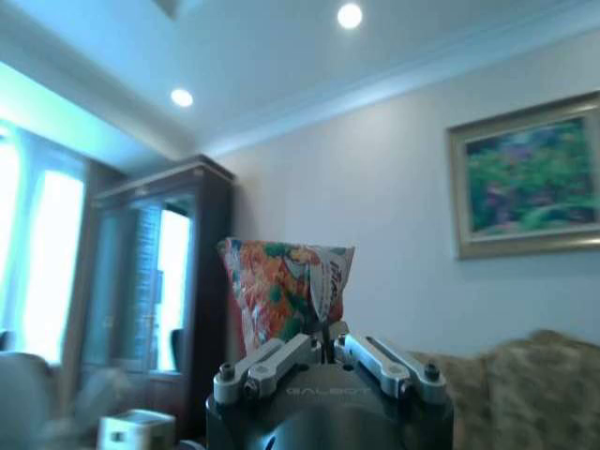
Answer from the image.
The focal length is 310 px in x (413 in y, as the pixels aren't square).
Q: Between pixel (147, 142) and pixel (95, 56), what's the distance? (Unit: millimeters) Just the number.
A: 679
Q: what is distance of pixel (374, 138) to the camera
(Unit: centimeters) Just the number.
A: 225.2
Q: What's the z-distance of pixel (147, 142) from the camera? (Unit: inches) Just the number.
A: 112.3
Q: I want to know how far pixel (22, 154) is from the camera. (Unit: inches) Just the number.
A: 117.3
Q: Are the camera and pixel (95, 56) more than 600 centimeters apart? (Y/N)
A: N
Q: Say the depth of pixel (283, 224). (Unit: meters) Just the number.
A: 2.524
